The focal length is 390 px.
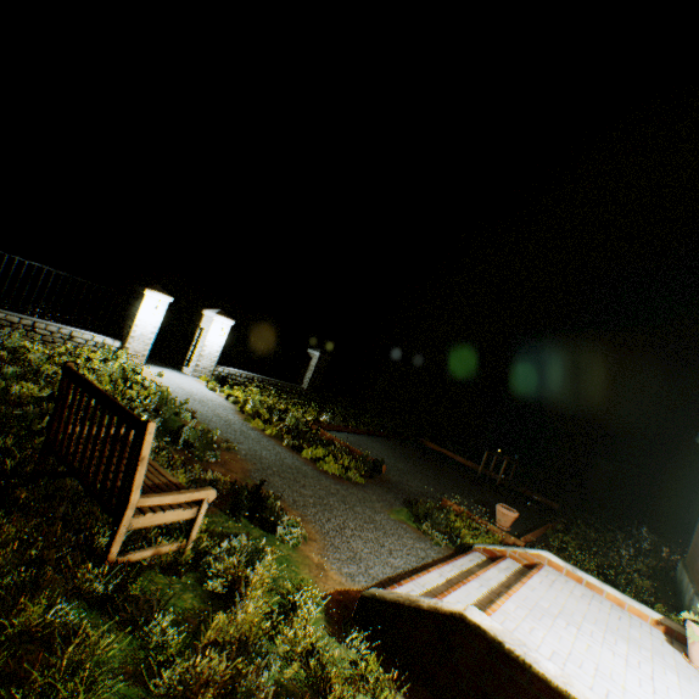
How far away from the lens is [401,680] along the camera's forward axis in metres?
3.43

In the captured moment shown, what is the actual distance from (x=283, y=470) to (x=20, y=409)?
4.18 meters

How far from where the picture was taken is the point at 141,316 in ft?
39.3

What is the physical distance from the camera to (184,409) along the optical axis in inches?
335

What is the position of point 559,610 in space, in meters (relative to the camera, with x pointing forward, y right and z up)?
(4.55, 2.49, -3.11)

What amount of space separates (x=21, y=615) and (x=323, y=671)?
223 centimetres

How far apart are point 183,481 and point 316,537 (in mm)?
1998

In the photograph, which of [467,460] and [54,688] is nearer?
[54,688]

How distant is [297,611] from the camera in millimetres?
3564

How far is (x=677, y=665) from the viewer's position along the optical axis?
4268 mm

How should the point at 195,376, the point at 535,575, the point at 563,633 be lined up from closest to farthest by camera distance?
the point at 563,633
the point at 535,575
the point at 195,376

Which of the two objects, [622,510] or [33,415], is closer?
[33,415]

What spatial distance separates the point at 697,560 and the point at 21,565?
13.1 meters

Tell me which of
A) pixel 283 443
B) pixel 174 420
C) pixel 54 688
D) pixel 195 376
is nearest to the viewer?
pixel 54 688

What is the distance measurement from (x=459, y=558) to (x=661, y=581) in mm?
8136

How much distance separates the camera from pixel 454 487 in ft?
36.2

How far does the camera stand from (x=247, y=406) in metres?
11.6

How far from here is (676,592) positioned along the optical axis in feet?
31.0

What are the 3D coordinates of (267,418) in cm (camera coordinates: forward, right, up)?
(1053, -220, -189)

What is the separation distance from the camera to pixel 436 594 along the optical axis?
4270 millimetres

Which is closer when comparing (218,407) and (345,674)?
(345,674)

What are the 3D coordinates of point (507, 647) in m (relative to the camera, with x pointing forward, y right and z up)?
(3.15, 1.29, -2.45)

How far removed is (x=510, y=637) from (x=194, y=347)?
12.8 metres
